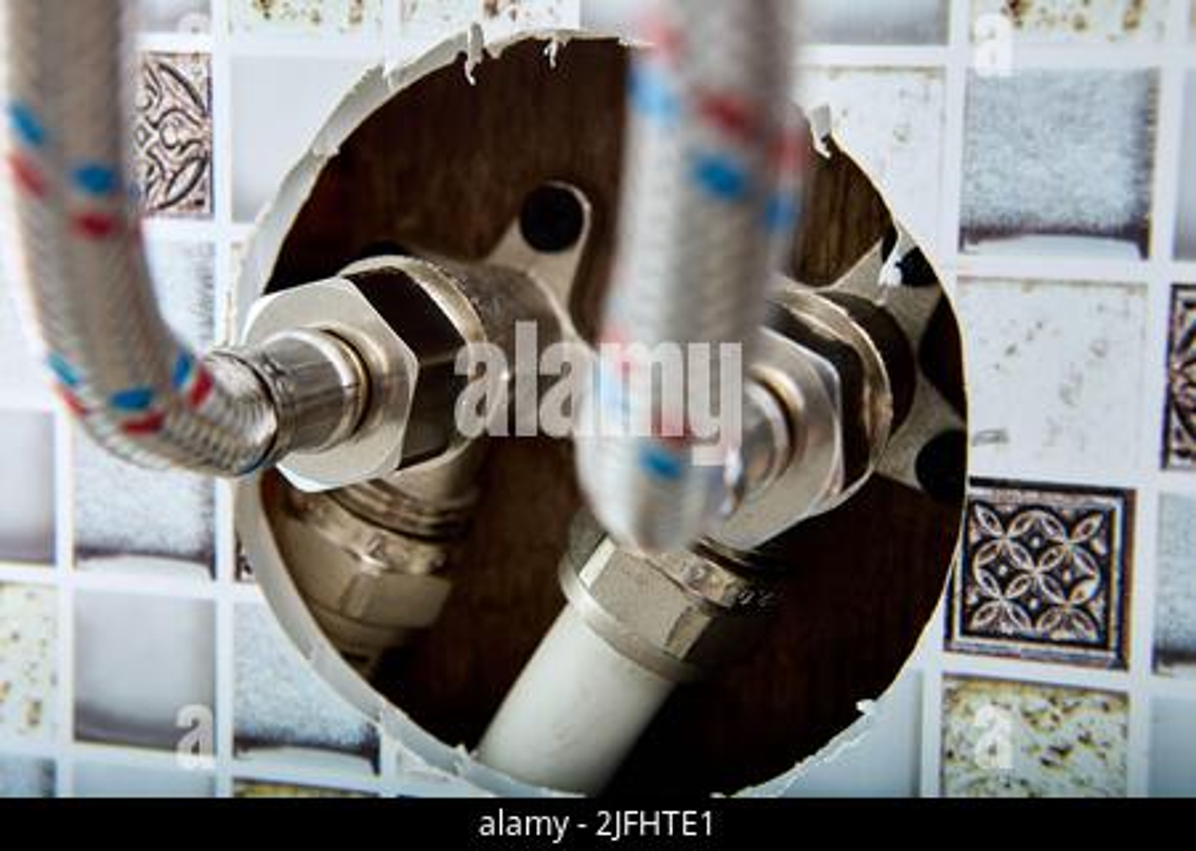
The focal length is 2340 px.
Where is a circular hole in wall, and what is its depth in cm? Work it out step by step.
Position in the image: (530, 482)
Edge pixels: (418, 83), (817, 748)
Size in pixels = √((817 − 418)² + (748 − 83)²) = 776 px
True size ≈ 11.0 cm
Distance = focal length × true size / size in pixels = 2340 × 11.0 / 776 = 33.2 cm
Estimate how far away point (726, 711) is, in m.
0.337
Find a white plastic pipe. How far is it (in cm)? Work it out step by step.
Position in the image: (572, 711)
Edge pixels: (511, 775), (625, 658)
Size in pixels = √((625 − 511)² + (775 − 658)²) = 163 px
True size ≈ 2.1 cm
Distance = focal length × true size / size in pixels = 2340 × 2.1 / 163 = 30.1 cm
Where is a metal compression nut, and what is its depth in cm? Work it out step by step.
Position in the image: (389, 360)
Edge pixels: (376, 477), (386, 259)
Size in pixels = √((386 − 376)² + (477 − 259)²) = 218 px
True size ≈ 2.5 cm
Distance = focal length × true size / size in pixels = 2340 × 2.5 / 218 = 26.8 cm
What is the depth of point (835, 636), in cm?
32.9
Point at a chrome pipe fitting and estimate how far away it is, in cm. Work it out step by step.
Position in the image: (665, 605)
Edge pixels: (559, 573), (758, 631)
Size in pixels = √((758 − 559)² + (631 − 573)²) = 207 px
True size ≈ 2.6 cm
Distance = focal length × true size / size in pixels = 2340 × 2.6 / 207 = 29.4 cm
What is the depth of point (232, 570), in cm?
29.3
